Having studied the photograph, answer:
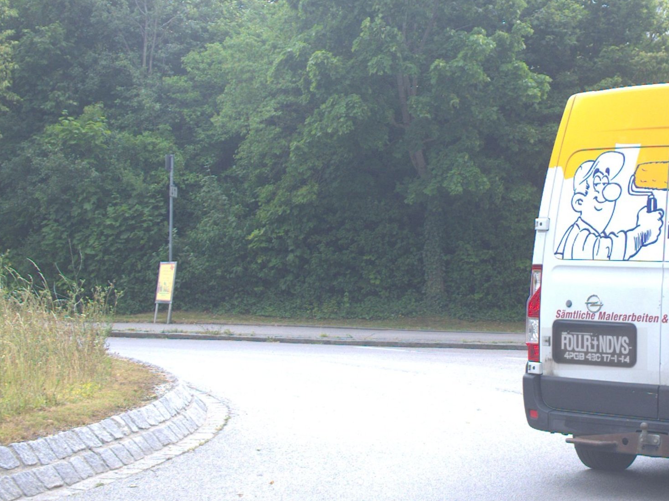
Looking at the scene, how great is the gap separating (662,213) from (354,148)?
75.8 feet

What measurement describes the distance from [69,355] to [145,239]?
67.1ft

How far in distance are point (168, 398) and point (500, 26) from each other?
19.9 meters

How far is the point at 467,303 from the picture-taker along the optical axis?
31785mm

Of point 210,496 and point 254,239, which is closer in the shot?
point 210,496

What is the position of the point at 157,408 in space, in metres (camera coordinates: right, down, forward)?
(-1.28, 1.13, 11.33)

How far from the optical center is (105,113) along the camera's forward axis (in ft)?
113

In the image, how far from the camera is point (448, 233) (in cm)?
3174

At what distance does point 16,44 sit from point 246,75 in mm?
6157

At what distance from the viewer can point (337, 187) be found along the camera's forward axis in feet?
105

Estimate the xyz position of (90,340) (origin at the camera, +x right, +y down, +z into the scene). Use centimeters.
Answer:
(-207, 76, 1337)

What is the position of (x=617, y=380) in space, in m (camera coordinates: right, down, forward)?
(1.64, 0.75, 9.07)

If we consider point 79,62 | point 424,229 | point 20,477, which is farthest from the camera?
point 79,62

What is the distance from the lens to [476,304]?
31.8 m

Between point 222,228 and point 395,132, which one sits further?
point 222,228

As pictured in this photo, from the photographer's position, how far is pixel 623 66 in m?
31.7

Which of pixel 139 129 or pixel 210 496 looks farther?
pixel 139 129

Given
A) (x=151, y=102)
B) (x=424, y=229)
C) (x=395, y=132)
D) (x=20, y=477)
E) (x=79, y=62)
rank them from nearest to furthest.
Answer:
(x=20, y=477) → (x=395, y=132) → (x=424, y=229) → (x=151, y=102) → (x=79, y=62)

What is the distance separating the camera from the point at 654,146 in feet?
29.6

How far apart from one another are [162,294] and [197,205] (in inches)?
87.4

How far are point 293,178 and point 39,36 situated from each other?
28.7ft

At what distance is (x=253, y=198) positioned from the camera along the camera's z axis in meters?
33.6

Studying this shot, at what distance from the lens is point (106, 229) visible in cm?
3363
